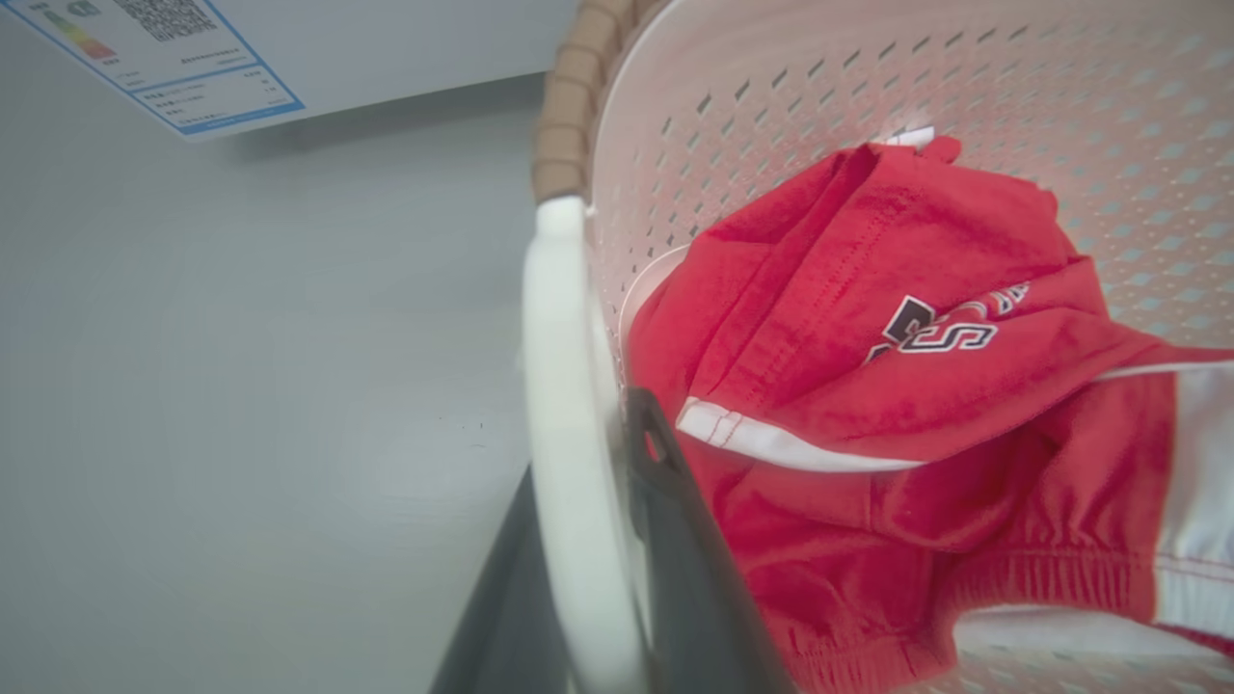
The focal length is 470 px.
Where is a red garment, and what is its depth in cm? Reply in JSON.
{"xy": [957, 444], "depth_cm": 15.9}
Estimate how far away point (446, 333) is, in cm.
29.5
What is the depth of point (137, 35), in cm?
18.5
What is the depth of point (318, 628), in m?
0.266
